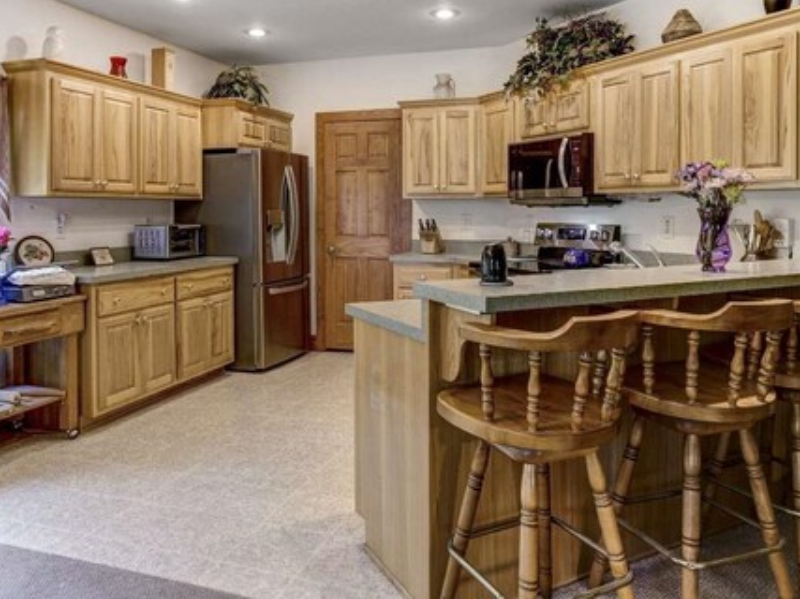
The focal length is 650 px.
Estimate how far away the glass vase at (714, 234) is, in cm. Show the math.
Edge pixels: (714, 205), (714, 271)
Real size ≈ 25.3 cm
Size in pixels = 271 - 205 = 66 px
Depth = focal length × real size / size in pixels = 650 × 25.3 / 66 = 249.2 cm
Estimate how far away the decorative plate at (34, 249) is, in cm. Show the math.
Edge pixels: (12, 251), (55, 251)
Real size ≈ 26.7 cm
Size in pixels = 55 - 12 = 43 px
Depth = focal length × real size / size in pixels = 650 × 26.7 / 43 = 403.6 cm
